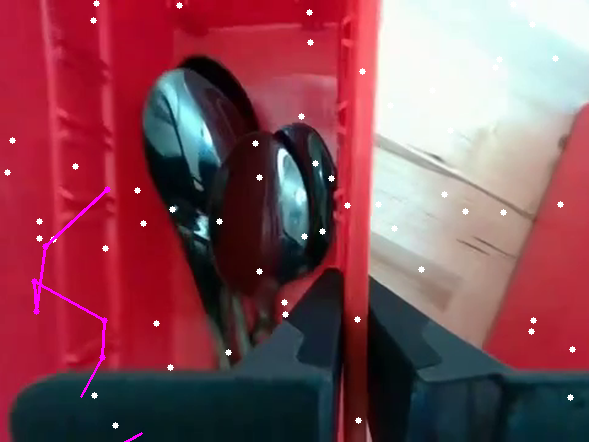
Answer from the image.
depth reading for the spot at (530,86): 19.4 centimetres
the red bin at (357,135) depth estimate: 8.4 centimetres
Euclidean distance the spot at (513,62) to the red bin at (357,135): 15.9 centimetres
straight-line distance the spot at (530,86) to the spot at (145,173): 18.9 centimetres
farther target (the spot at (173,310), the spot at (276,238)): The spot at (173,310)
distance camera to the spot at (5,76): 10.5 centimetres
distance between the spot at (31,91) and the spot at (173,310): 10.7 centimetres
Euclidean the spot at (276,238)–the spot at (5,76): 9.0 centimetres
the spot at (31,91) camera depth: 11.3 centimetres
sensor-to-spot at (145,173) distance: 16.5 centimetres
